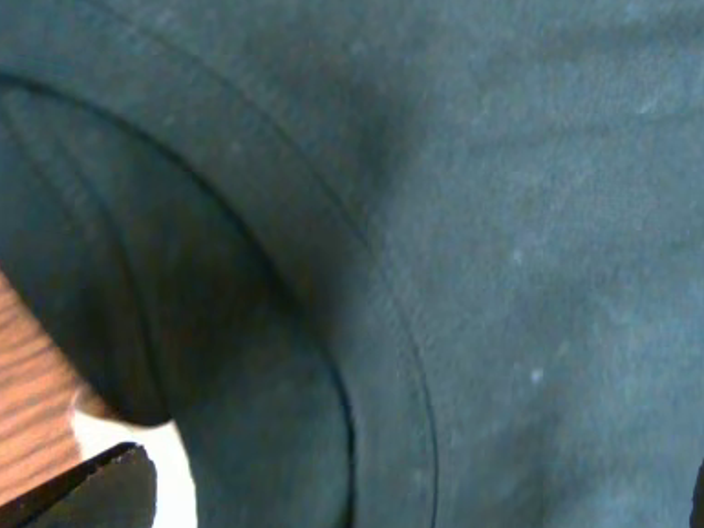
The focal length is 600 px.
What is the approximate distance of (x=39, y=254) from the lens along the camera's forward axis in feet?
0.446

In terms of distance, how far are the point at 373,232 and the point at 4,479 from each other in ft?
0.323

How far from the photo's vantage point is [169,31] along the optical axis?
0.433ft

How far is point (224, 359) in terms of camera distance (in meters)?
0.140

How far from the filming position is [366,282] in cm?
13.9

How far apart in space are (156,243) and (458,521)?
99mm

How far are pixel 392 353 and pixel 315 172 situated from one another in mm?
46

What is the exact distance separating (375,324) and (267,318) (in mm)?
25

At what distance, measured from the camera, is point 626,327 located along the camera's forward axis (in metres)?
0.143

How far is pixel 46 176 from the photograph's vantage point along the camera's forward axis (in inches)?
5.30

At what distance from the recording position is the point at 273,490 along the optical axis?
0.144 m

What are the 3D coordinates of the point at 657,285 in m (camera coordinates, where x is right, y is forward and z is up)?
(0.078, 0.142, -0.006)

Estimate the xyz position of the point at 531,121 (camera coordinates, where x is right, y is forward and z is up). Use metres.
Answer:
(0.042, 0.137, 0.034)

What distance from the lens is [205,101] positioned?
13.4 cm

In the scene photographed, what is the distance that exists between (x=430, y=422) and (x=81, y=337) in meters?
0.082

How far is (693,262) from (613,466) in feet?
0.187

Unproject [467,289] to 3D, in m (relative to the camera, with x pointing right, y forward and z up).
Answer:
(0.028, 0.141, -0.006)

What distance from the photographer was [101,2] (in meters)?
0.131
